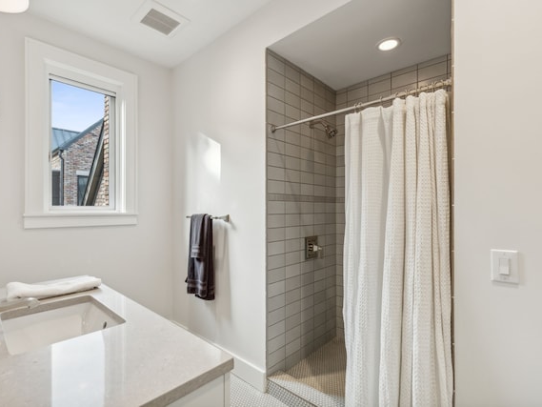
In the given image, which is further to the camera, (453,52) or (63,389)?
(453,52)

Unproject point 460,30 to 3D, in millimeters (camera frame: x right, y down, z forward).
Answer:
(730, -666, 1104)

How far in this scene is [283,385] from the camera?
1706mm

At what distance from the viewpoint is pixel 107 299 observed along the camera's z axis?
50.0 inches

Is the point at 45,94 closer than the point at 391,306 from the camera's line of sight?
No

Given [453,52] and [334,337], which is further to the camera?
[334,337]

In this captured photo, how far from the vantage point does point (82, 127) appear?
7.23 ft

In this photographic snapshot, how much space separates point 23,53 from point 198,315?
2235 millimetres

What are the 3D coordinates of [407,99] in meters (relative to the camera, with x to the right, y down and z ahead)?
(0.61, -0.47, 1.28)

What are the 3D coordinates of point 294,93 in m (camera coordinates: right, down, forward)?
(0.17, -0.79, 2.02)

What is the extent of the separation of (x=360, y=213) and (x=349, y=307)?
476 mm

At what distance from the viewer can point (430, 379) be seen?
114cm

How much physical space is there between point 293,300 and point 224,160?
44.5 inches

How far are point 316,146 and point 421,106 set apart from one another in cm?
106

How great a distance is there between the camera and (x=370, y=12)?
4.95 feet

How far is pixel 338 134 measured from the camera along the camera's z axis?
2.48 metres

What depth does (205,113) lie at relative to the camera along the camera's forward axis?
2212 millimetres

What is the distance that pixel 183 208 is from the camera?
96.3 inches

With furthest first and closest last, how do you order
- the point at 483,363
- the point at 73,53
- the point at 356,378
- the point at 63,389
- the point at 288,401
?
1. the point at 73,53
2. the point at 288,401
3. the point at 356,378
4. the point at 483,363
5. the point at 63,389

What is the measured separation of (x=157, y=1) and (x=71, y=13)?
649 mm

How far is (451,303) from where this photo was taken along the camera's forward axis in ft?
3.75

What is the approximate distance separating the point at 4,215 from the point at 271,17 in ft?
6.95

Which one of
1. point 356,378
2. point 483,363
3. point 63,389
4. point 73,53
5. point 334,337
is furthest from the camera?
point 334,337
